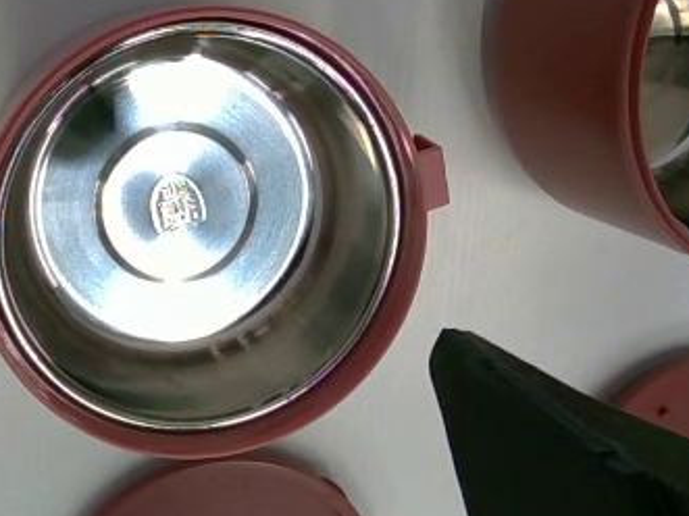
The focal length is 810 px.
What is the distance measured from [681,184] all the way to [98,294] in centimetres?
24.4

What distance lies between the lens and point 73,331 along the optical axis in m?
0.291

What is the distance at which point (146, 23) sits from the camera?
0.744ft

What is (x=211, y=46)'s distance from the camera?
27.5 cm

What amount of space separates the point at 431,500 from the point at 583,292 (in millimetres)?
120

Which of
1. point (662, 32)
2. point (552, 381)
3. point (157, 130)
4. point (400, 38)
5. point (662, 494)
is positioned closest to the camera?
point (662, 494)

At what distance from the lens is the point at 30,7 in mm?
264

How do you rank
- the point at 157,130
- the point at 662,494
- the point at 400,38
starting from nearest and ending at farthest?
the point at 662,494 → the point at 157,130 → the point at 400,38

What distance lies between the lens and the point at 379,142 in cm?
27.1

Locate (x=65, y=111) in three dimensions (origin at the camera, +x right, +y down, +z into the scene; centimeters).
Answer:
(-9.7, -5.1, 27.3)

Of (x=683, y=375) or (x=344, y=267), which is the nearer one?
(x=344, y=267)

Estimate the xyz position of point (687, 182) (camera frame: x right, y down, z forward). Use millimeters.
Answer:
(141, -32, 361)

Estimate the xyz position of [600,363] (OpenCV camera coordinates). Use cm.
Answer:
(12.0, 5.0, 40.9)

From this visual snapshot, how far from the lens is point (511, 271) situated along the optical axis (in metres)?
0.373

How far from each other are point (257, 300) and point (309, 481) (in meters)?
0.084

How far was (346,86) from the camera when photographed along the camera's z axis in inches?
10.34

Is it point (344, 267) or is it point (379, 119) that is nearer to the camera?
point (379, 119)

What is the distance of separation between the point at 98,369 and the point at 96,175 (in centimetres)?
7.0

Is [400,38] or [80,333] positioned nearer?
[80,333]

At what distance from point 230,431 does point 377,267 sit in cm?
7.6

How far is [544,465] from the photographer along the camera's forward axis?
0.354 ft

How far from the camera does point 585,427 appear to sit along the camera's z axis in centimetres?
10.3

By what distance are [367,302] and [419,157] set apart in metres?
0.055
